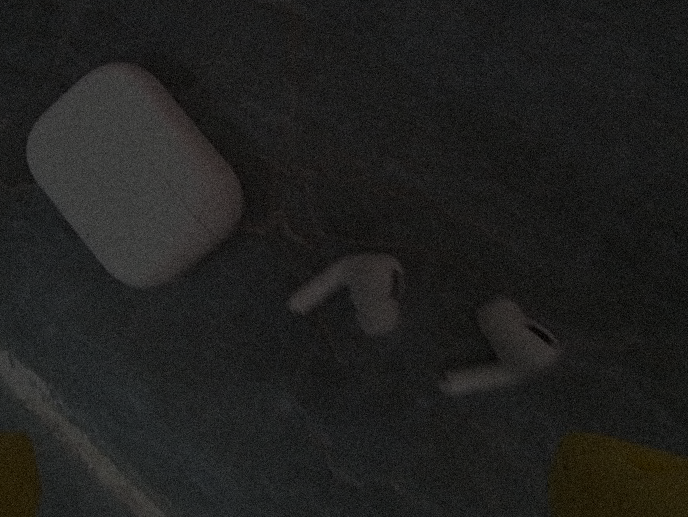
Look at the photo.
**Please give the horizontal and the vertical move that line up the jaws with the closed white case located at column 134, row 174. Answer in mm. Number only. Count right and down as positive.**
[-42, -15]

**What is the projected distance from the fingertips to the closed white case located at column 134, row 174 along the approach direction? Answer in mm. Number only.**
85

